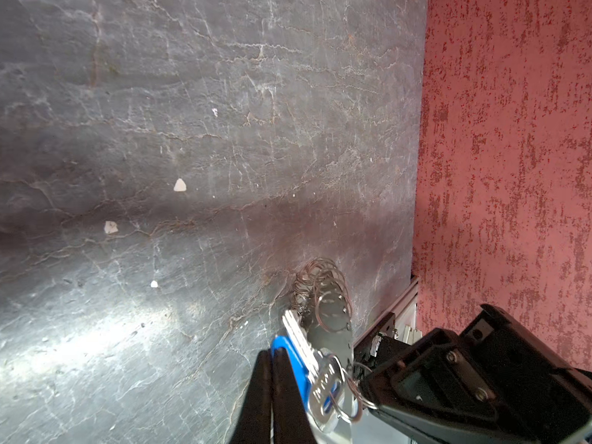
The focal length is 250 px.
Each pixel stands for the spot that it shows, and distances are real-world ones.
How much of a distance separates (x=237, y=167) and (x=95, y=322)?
0.441ft

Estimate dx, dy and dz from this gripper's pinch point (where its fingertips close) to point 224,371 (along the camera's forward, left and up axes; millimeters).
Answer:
(112, 52, -69)

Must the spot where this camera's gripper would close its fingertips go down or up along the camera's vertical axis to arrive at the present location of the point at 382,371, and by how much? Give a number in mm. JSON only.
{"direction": "down", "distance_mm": 27}

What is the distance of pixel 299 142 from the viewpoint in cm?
26.4

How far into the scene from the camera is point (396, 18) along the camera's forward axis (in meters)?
0.451

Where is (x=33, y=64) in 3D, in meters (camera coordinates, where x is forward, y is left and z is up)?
(0.103, 0.121, 0.068)

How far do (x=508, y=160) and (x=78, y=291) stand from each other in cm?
74.7

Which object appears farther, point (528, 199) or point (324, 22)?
point (528, 199)

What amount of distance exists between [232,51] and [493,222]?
2.150ft

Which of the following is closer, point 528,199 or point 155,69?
point 155,69

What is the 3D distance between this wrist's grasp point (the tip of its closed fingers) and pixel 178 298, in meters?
0.104

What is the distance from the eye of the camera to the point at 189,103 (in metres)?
0.165

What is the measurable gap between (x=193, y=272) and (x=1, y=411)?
0.107m

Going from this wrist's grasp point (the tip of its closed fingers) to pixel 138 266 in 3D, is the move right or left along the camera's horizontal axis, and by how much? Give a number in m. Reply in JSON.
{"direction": "left", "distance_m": 0.088}

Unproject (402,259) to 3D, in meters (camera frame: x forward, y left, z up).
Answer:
(0.586, -0.233, -0.078)

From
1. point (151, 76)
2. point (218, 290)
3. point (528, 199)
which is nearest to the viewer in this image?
point (151, 76)

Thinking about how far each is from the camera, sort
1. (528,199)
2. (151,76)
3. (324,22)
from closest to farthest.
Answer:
(151,76), (324,22), (528,199)

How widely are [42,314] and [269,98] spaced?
8.33 inches

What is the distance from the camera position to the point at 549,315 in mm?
574

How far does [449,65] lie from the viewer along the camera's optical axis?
62.5 centimetres

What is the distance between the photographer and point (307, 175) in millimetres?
279

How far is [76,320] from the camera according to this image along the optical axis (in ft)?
0.403

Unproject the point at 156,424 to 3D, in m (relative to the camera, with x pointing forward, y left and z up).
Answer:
(0.163, 0.096, -0.130)

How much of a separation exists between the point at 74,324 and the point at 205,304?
8.0 centimetres

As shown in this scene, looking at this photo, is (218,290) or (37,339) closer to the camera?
(37,339)

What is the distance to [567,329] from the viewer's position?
1.838ft

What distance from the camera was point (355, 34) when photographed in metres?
0.338
